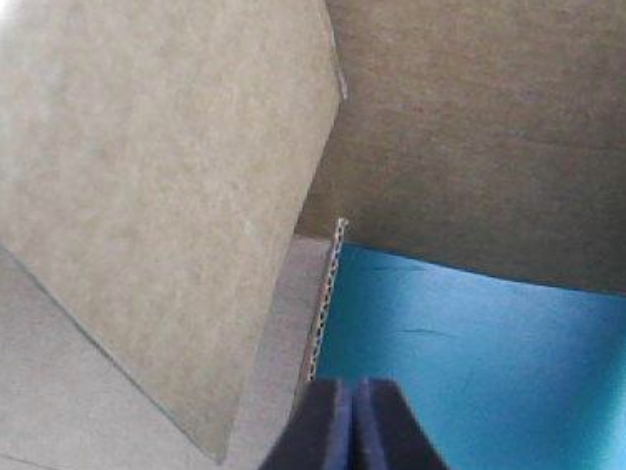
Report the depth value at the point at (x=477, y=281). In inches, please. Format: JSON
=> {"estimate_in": 11.1}
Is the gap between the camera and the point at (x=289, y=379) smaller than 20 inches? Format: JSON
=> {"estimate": true}
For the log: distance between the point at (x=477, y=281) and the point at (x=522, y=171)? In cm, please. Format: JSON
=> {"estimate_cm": 5.5}
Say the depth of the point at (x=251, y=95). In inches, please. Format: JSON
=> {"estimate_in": 6.6}
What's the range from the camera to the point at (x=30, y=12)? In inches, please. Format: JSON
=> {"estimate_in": 4.0}
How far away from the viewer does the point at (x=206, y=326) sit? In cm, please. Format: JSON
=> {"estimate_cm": 16.8}
